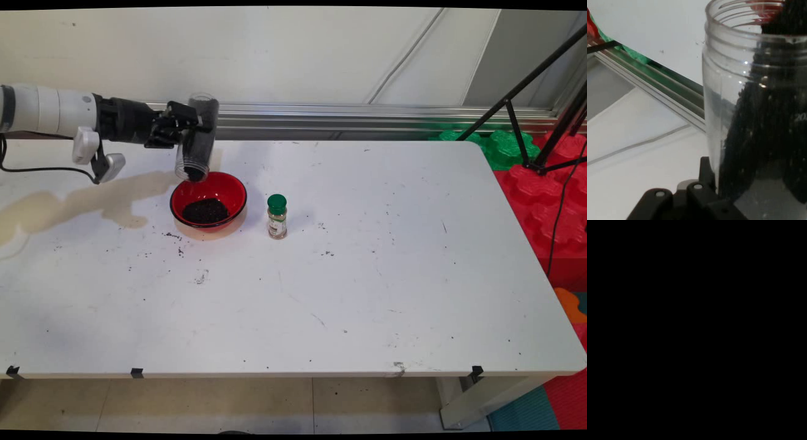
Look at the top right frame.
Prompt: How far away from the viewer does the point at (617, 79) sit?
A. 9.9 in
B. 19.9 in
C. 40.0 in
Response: C.

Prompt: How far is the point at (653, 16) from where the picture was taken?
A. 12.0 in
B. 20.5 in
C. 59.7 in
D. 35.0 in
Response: B.

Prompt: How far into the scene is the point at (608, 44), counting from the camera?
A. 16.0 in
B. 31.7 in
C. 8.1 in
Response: B.

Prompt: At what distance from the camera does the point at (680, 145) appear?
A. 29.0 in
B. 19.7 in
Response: A.

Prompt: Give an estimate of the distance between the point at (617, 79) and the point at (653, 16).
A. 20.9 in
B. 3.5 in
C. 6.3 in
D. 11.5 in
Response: A.

